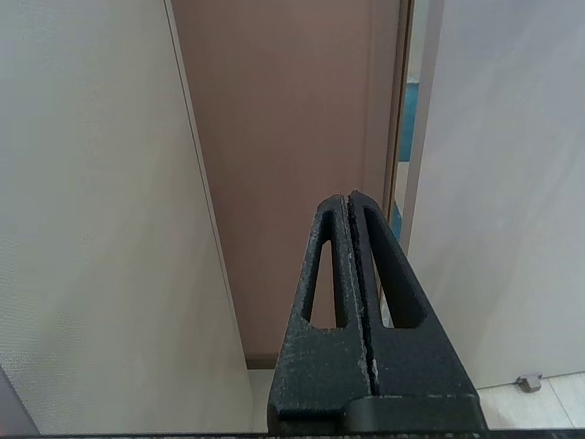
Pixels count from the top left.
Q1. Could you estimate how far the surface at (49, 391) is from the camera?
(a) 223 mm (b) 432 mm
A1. (a)

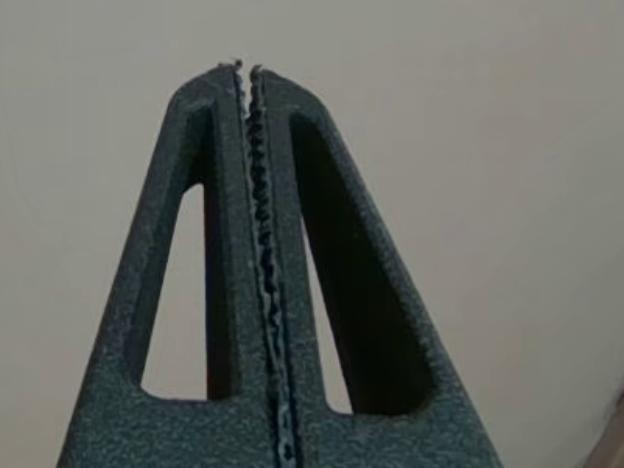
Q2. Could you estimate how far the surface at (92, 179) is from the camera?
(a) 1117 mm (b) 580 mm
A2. (b)

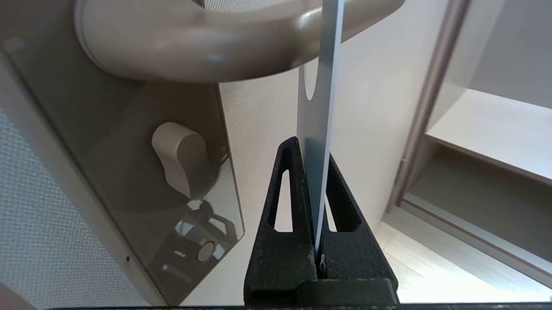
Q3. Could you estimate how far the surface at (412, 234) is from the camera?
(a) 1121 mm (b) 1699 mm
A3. (a)

